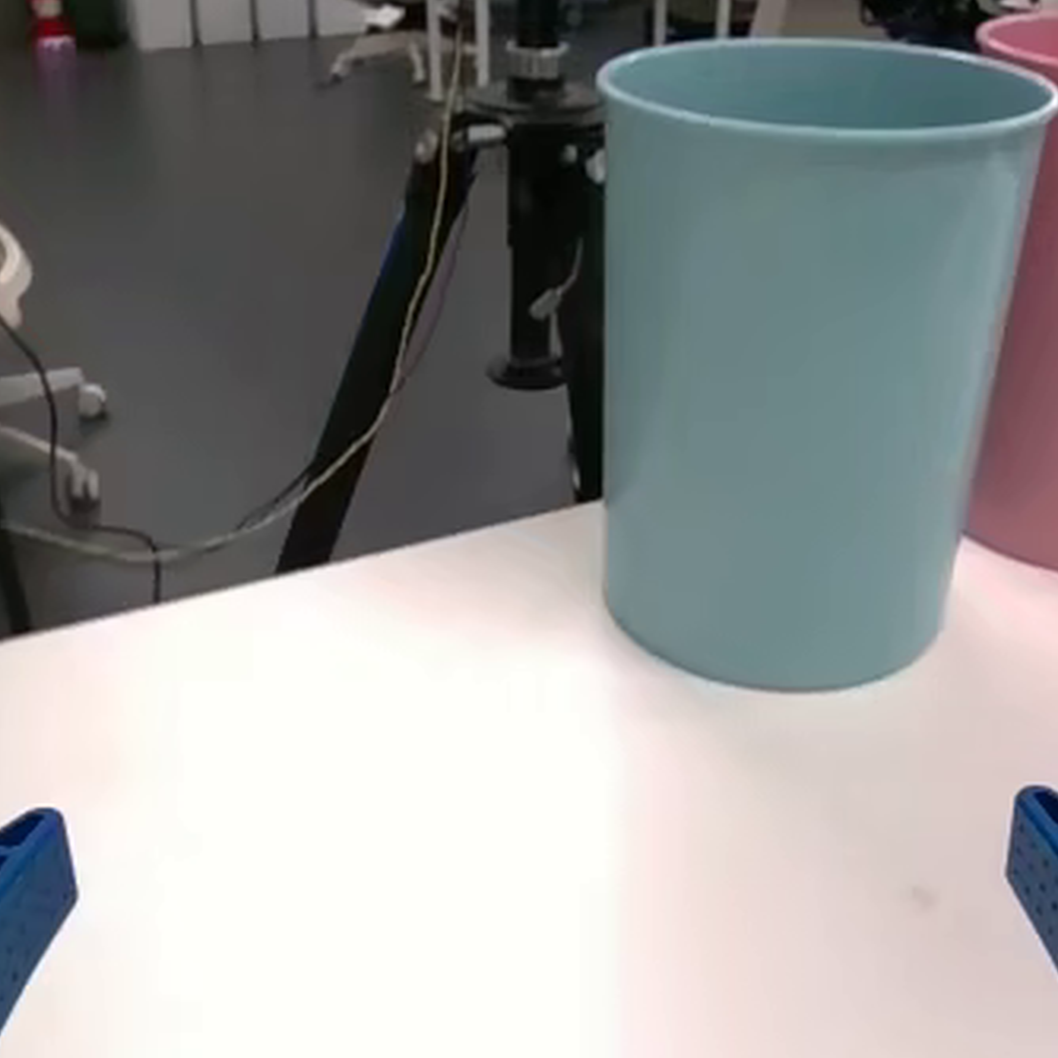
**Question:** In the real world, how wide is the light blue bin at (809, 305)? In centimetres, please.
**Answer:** Looks like 14.3 cm.

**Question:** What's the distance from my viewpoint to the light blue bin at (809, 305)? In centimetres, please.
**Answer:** It's 41.2 cm away.

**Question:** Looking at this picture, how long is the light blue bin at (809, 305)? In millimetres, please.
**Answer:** around 265 mm

